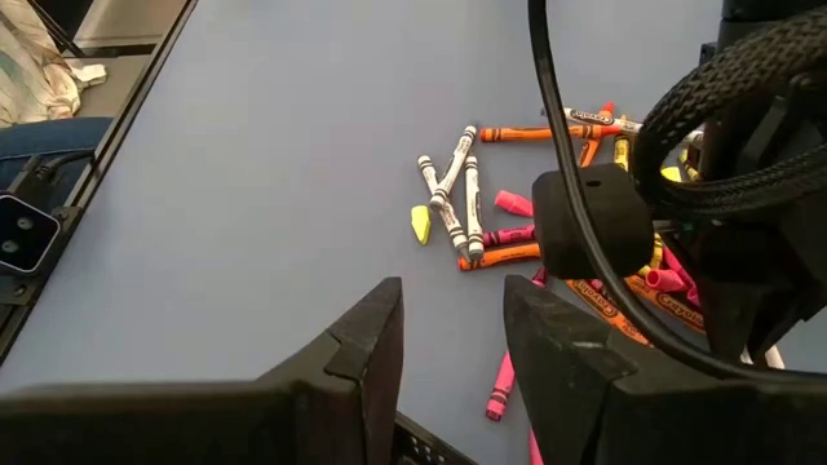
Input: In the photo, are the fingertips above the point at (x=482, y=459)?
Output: yes
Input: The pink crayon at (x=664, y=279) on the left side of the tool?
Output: no
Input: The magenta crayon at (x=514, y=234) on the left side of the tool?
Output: no
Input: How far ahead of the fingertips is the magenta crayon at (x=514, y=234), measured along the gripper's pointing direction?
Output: 14.9 centimetres
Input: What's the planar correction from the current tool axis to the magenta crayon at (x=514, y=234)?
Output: right: 5.4 centimetres, down: 3.8 centimetres
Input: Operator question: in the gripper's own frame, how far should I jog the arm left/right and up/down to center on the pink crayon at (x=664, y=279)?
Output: right: 12.9 centimetres, down: 5.0 centimetres
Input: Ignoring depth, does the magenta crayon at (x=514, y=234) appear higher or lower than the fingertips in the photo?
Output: higher
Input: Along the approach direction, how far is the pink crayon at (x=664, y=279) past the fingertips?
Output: 11.1 centimetres
